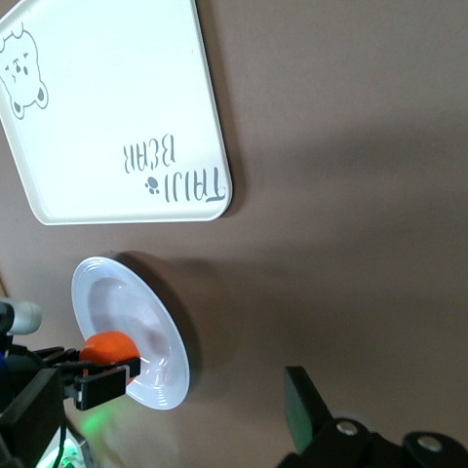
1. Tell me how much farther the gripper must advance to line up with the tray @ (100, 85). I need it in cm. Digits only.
25.8
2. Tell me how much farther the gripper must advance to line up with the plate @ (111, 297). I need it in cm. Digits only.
34.5
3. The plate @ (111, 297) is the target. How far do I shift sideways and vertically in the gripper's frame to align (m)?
left by 0.105 and down by 0.065
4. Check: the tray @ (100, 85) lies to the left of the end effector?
Yep.
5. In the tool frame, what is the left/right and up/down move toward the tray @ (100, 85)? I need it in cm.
left by 9.1 and up by 19.0
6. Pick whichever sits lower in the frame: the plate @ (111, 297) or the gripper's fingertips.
The gripper's fingertips.
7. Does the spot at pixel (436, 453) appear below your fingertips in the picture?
Yep.
